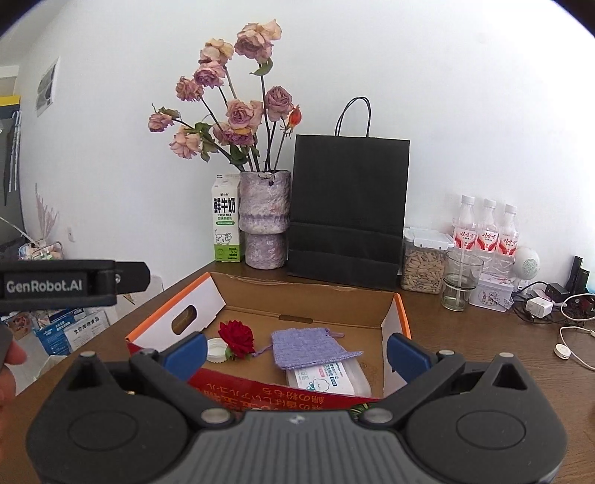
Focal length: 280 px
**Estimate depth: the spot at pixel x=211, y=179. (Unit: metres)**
Roughly 0.780 m.

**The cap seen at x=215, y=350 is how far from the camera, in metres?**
Around 0.367 m.

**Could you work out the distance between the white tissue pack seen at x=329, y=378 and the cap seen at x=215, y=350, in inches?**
They're about 6.7 in apart.

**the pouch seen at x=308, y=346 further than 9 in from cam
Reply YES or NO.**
YES.

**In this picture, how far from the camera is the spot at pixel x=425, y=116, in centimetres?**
Estimated at 53.7 cm.

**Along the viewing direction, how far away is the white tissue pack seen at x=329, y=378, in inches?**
The white tissue pack seen at x=329, y=378 sits about 11.2 in away.

